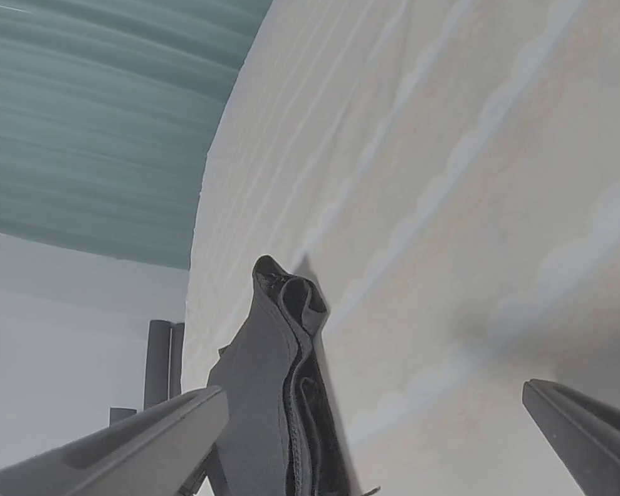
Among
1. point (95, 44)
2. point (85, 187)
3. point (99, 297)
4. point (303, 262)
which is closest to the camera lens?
point (303, 262)

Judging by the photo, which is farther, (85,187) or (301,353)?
(85,187)

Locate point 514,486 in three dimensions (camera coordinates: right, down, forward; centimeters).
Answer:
(7.1, 9.1, 9.0)

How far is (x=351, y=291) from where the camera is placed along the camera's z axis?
0.692 feet

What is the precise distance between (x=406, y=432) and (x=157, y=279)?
104.25 inches

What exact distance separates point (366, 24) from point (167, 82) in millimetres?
1589

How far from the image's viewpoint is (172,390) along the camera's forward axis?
2.058m

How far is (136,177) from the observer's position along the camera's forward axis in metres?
1.898

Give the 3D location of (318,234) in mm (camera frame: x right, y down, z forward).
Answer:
(7, -11, 266)

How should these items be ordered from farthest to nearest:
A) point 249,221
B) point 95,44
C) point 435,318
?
point 95,44
point 249,221
point 435,318

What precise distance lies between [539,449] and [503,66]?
0.538 ft

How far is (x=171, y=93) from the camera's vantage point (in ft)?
5.071

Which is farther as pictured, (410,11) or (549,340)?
(410,11)

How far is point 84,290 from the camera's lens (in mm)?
2145

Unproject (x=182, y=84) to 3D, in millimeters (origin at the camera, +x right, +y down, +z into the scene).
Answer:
(-672, -811, 1518)

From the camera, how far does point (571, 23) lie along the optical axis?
90mm

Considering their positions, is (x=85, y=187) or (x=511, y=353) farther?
(x=85, y=187)

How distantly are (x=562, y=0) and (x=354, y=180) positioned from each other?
169 millimetres

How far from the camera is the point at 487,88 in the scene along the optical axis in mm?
130

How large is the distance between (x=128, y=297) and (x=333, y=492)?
252.0 centimetres

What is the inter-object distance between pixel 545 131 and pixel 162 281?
8.895 ft

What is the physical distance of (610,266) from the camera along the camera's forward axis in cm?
7.6

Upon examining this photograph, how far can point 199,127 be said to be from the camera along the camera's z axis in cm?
172.0
